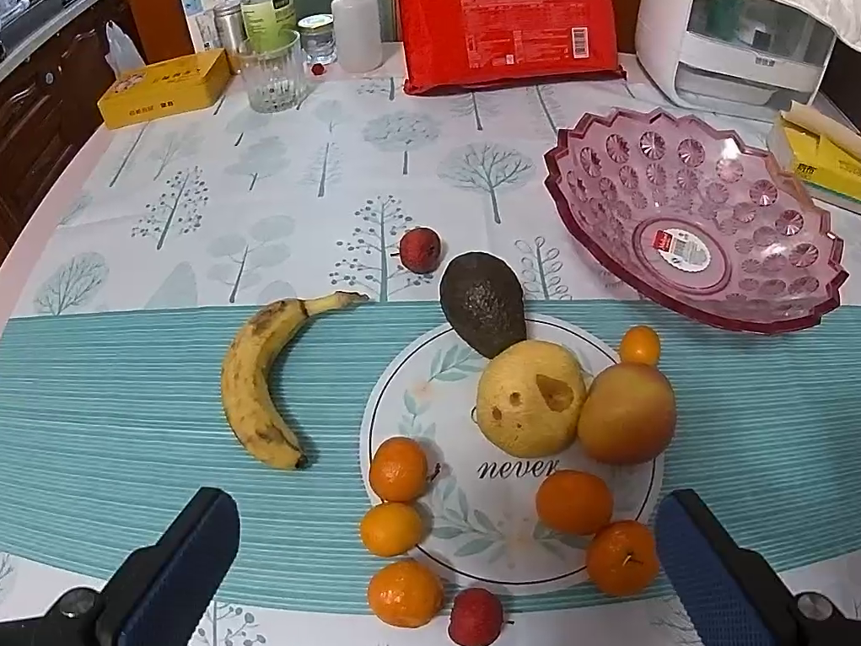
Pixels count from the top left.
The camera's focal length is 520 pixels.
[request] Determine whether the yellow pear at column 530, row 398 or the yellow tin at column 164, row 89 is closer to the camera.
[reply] yellow pear
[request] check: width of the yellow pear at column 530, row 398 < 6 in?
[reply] Yes
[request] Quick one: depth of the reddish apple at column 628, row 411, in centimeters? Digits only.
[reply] 27.9
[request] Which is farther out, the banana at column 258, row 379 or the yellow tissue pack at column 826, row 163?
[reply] yellow tissue pack
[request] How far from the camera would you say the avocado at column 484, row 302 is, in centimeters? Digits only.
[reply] 34.3
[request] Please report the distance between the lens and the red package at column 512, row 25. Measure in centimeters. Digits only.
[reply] 52.6
